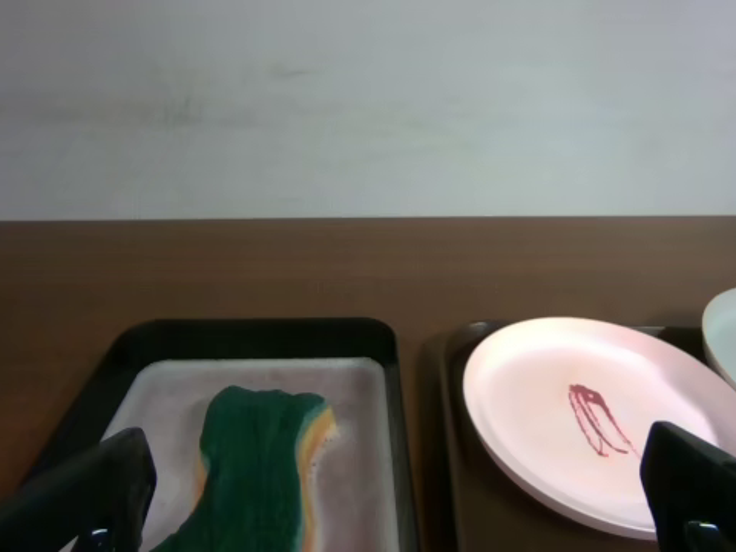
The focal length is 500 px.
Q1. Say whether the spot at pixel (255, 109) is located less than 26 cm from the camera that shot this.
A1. Nope

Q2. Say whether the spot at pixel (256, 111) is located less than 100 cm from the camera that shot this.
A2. Yep

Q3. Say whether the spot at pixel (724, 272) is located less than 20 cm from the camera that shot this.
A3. Nope

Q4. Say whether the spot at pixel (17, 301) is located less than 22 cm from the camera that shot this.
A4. Nope

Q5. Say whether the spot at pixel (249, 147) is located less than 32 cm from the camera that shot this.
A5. Nope

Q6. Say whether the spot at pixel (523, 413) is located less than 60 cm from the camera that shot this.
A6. Yep

